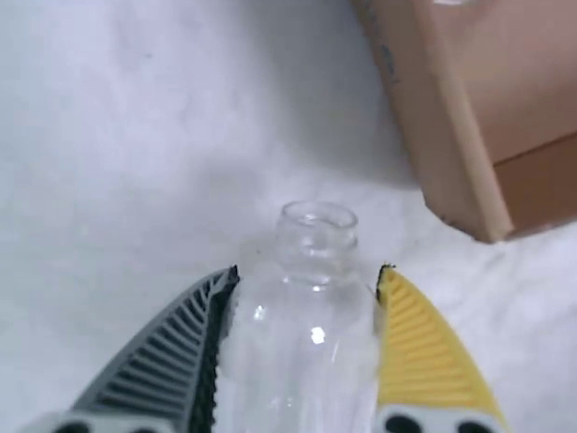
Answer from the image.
**At what distance from the camera does the point at (490,326) appear, in cm? Round it.**
15 cm or so.

**Is the distance from the camera to the cardboard box seen at (471,132) greater than the distance to the point at (563,54)? Write 1 for yes and 0 for no.**
0

**Depth difference? the point at (368,265) vs. the point at (473,404). I need it in cm. Round it.**
The point at (368,265) sits 7 cm further back.

**How far off is the point at (494,226) from whoever took this picture, in cm? Round it.**
8 cm.

**How far away does the point at (505,316) sit from the point where this was shot, in cm? Round it.**
15 cm from the camera.

**Distance of the point at (179,10) from camera < 6.8 cm? Write 1 for yes and 0 for no.**
0

